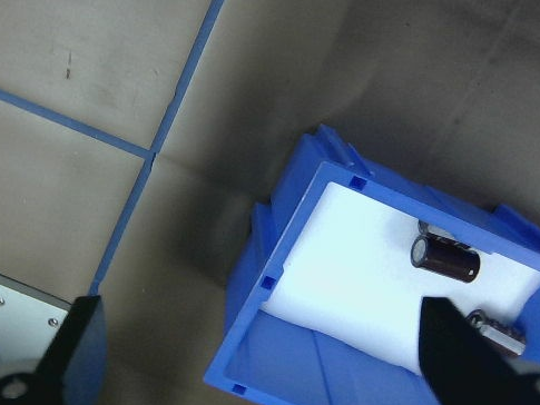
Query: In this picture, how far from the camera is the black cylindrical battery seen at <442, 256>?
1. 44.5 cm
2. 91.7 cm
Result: 1
